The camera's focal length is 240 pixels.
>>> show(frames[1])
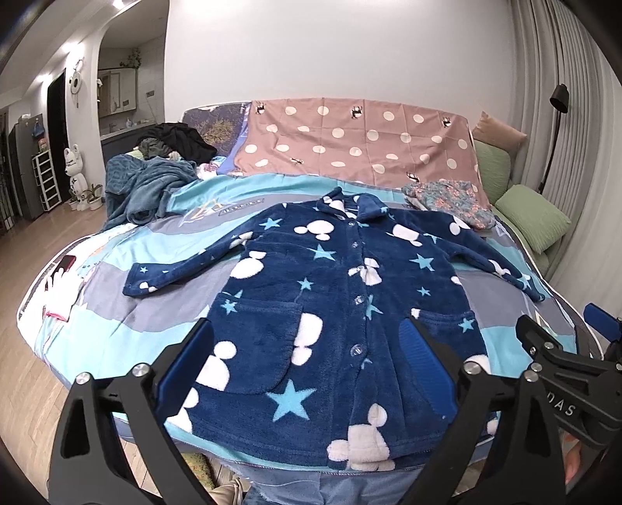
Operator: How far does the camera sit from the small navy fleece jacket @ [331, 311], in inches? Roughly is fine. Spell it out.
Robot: thirteen inches
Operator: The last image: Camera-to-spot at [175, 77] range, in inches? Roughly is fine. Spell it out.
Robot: fifty-one inches
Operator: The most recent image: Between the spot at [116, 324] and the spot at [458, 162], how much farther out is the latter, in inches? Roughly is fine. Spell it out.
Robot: twenty-nine inches
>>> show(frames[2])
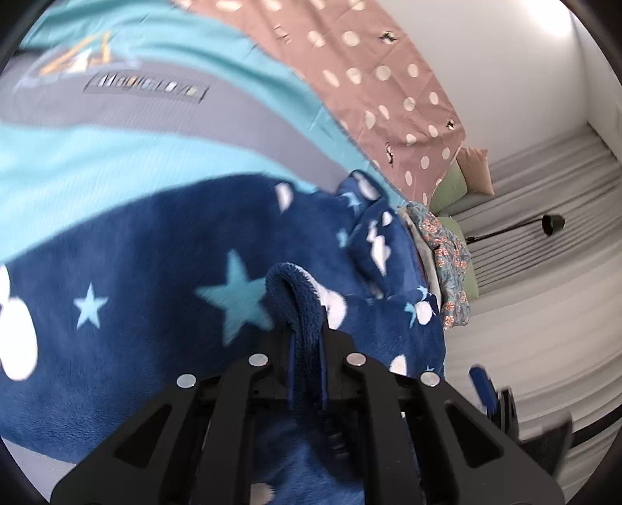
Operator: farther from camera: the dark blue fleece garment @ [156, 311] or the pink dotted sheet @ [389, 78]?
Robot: the pink dotted sheet
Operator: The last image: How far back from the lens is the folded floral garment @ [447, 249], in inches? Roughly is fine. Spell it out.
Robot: eighteen inches
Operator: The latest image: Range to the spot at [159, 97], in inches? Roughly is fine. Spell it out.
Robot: seven inches
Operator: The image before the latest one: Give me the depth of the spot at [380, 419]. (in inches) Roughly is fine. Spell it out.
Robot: eight inches
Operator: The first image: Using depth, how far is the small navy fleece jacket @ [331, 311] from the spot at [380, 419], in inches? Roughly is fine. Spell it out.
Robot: seven inches
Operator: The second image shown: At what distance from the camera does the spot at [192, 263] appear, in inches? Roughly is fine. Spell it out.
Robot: five inches
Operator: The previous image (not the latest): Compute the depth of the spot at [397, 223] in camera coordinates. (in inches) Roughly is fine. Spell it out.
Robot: twenty-two inches
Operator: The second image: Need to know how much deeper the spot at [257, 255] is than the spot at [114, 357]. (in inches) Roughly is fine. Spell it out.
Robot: three inches
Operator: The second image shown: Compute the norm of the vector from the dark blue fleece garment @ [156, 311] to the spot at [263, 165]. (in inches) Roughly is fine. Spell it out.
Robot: seven inches
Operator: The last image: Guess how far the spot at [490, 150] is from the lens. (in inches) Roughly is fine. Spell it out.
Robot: forty-seven inches
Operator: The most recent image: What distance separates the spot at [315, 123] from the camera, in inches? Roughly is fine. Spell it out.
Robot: twenty inches
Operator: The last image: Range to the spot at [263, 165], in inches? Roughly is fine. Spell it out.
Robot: nine inches
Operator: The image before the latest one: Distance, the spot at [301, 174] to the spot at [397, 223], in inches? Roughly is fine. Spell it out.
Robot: twenty-three inches
